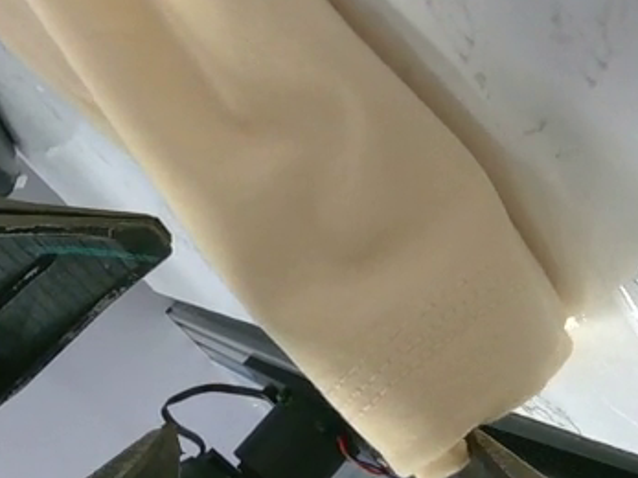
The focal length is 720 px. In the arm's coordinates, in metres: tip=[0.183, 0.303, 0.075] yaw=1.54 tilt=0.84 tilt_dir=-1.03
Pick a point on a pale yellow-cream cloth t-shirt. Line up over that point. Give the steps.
Pale yellow-cream cloth t-shirt: at (342, 212)
Spot straight below the gripper: (365, 384)
Error right in the picture ≈ -0.025 m
Error up in the picture ≈ 0.013 m
Picture right, in the arm's axes = (cos(yaw), sin(yaw)) = (cos(1.54), sin(1.54)) = (0.031, 1.000)
Picture up, in the arm's axes = (-sin(yaw), cos(yaw)) = (-1.000, 0.031)
Move = error right * picture right + error up * picture up = -0.025 * (0.031, 1.000) + 0.013 * (-1.000, 0.031) = (-0.014, -0.025) m
Target = tip + move = (0.183, 0.303) + (-0.014, -0.025) = (0.169, 0.278) m
Length of the move = sqrt((-0.014)^2 + (-0.025)^2) = 0.029 m
Already lined up (within 0.02 m)? 0.029 >= 0.02, so no
